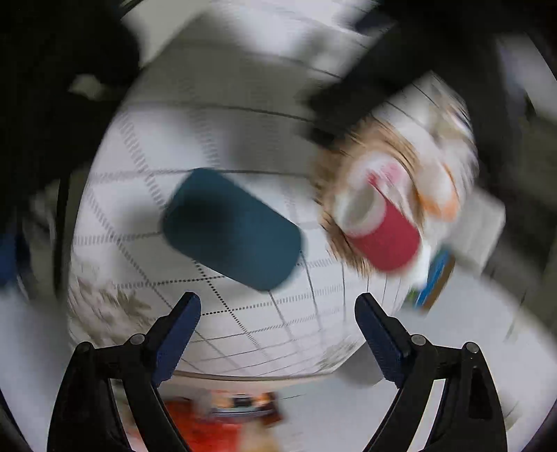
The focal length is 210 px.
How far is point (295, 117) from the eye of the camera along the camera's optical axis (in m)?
0.175

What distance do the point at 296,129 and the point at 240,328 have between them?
26.8cm

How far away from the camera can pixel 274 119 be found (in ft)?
0.554

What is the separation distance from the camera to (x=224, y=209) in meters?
0.193

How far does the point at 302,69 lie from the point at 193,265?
0.222 meters

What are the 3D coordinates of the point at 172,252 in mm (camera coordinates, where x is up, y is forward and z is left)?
(-16, 192, 103)

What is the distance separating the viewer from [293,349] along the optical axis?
15.15 inches

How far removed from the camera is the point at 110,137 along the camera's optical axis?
4.78 inches

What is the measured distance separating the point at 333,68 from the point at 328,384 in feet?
3.443

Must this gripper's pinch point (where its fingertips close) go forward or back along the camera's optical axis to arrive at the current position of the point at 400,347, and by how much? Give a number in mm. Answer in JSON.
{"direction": "back", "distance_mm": 68}

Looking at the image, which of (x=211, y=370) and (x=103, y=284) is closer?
(x=103, y=284)

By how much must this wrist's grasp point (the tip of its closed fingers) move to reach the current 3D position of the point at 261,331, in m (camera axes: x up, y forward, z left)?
(-0.113, 0.181, 0.025)

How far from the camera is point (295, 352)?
0.398m

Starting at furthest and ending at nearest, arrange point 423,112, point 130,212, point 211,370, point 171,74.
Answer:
1. point 211,370
2. point 423,112
3. point 130,212
4. point 171,74

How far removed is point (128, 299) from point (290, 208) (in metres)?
0.213

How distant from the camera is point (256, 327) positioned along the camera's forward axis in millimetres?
300

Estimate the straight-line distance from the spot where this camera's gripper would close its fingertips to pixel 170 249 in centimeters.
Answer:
12.4

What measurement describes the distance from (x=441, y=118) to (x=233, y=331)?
19.42 inches

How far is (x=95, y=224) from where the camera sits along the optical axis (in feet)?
0.478

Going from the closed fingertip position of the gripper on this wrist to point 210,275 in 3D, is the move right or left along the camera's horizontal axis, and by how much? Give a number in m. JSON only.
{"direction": "left", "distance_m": 0.073}

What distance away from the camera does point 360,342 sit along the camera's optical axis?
520 mm

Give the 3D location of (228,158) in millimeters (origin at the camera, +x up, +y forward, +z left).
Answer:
(67, 172, 41)

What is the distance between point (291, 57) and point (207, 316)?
30.4cm

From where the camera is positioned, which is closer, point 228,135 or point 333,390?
point 228,135

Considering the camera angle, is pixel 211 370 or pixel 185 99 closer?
pixel 185 99

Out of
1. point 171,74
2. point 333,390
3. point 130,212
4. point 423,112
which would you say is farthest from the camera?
point 333,390

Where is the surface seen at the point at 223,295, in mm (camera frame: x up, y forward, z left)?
(-71, 244, 64)
